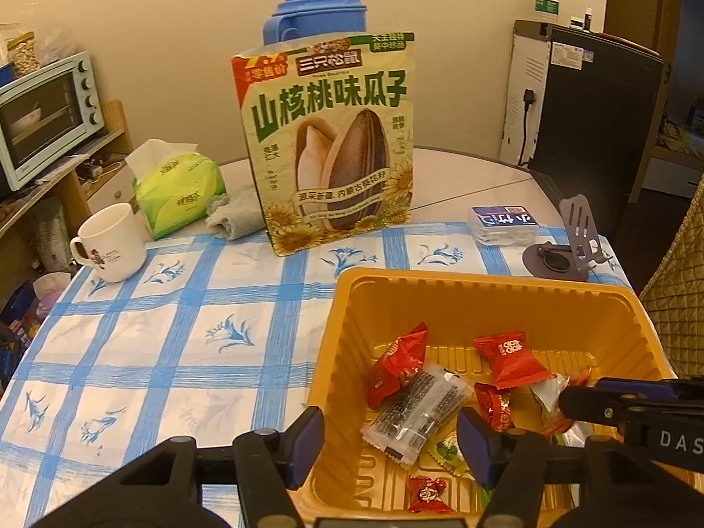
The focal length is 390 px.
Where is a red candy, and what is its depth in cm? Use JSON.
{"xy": [396, 368], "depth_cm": 29.1}
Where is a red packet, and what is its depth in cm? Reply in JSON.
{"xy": [494, 403], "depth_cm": 28.5}
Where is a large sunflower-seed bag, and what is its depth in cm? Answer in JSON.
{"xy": [324, 104], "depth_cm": 34.9}
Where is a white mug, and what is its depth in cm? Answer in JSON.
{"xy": [112, 242], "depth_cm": 38.2}
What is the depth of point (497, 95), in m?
0.946
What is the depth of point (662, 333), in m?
0.727
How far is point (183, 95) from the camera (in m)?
0.912
